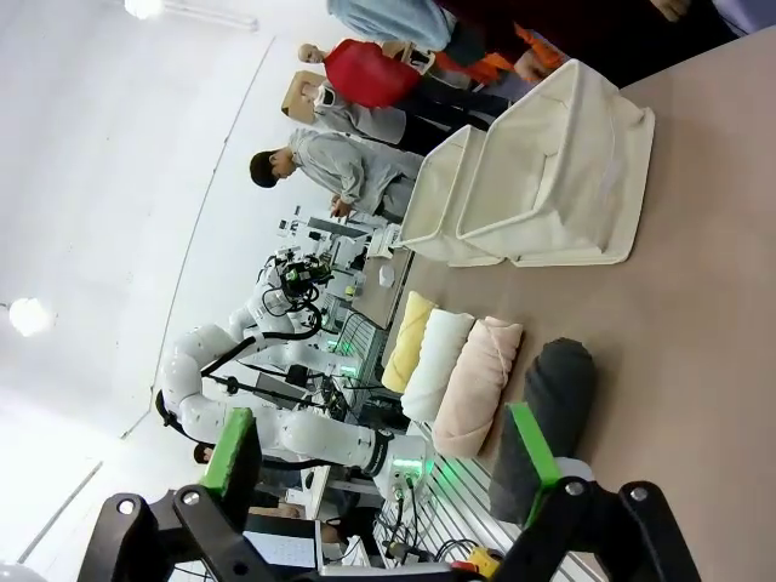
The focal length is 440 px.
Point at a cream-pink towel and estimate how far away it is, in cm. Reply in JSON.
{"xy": [483, 366], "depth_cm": 62.1}
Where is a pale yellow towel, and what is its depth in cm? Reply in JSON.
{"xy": [408, 351], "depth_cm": 96.3}
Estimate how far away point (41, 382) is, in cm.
430.3
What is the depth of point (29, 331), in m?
4.17
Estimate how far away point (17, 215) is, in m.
3.90
